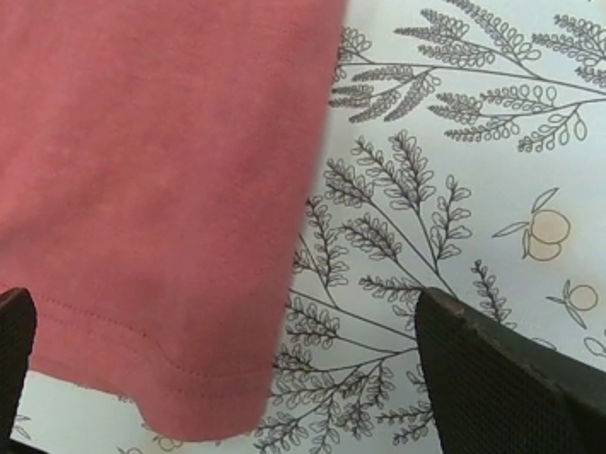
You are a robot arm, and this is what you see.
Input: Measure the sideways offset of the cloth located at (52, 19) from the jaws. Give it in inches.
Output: Maybe 2.1 inches to the left.
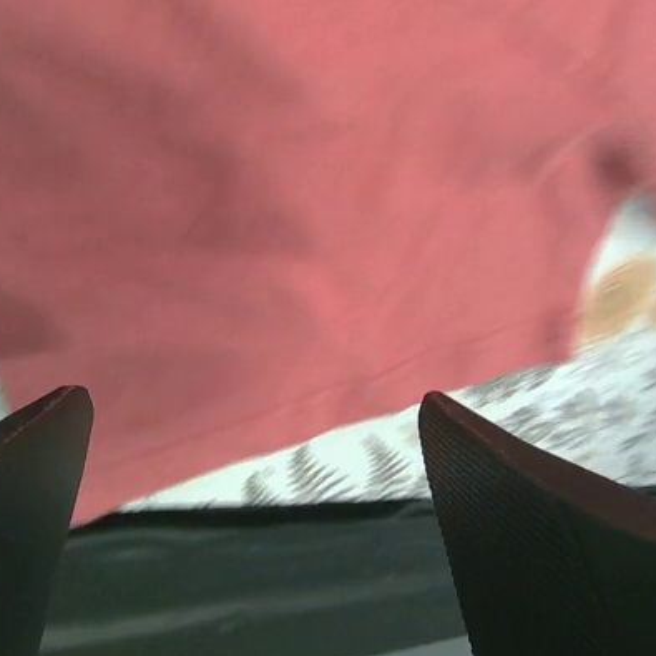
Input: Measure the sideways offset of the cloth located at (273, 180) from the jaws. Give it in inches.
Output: Maybe 0.2 inches to the right.
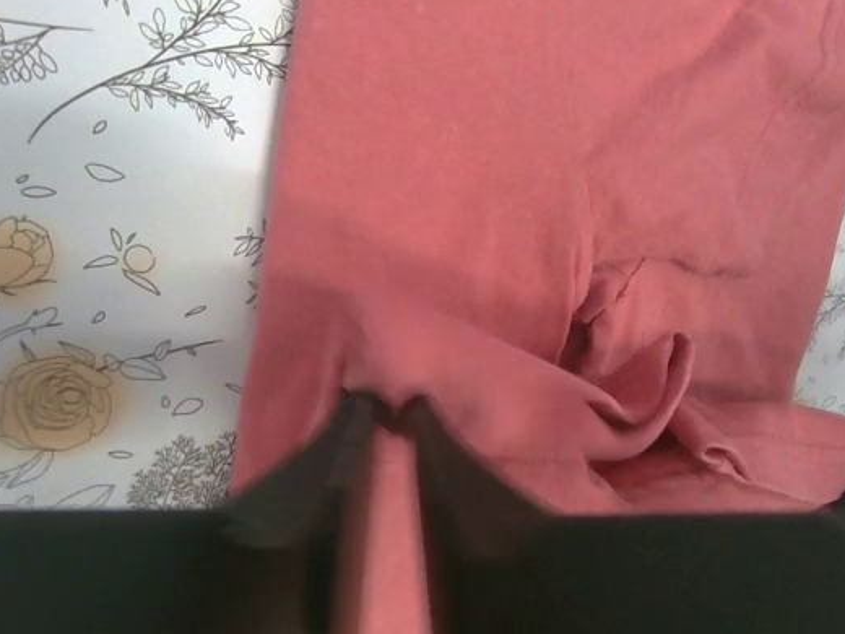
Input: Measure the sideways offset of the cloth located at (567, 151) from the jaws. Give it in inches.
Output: Maybe 2.2 inches to the right.
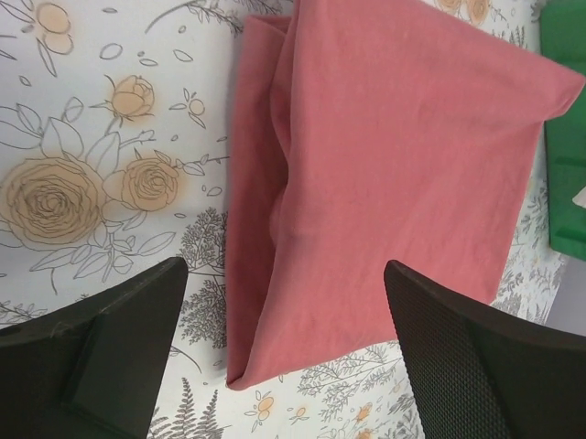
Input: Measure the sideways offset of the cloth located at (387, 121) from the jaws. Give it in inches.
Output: Maybe 2.3 inches to the right.
